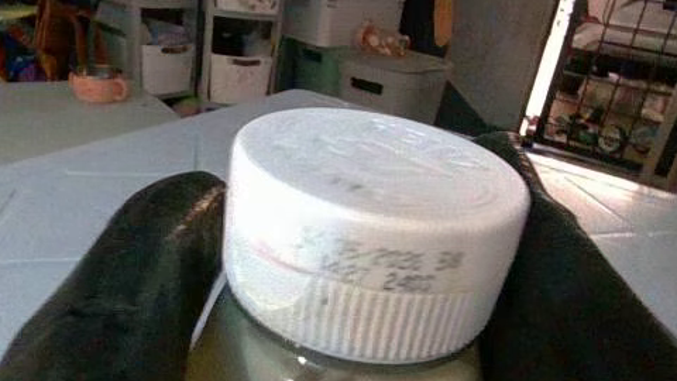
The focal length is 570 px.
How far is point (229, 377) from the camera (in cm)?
7.4
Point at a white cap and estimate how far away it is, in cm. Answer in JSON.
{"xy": [373, 226], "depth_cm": 6.1}
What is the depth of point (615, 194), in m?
0.485
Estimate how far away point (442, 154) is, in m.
0.085
